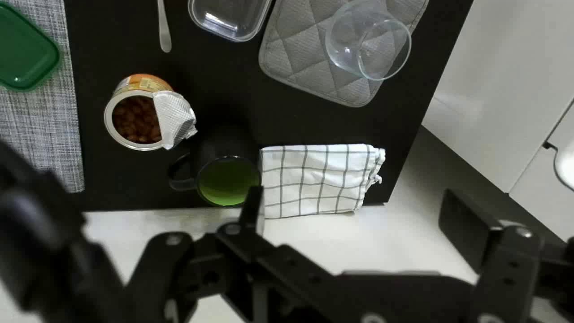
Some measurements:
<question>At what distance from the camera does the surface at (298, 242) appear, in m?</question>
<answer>I'd estimate 0.594 meters.</answer>
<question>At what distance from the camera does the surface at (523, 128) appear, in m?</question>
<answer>I'd estimate 0.544 meters.</answer>
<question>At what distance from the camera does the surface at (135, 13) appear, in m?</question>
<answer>I'd estimate 0.406 meters.</answer>
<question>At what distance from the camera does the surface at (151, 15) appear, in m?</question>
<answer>I'd estimate 0.410 meters.</answer>
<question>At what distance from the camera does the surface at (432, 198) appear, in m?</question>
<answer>I'd estimate 0.738 meters.</answer>
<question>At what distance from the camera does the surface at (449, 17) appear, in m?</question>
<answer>I'd estimate 0.503 meters.</answer>
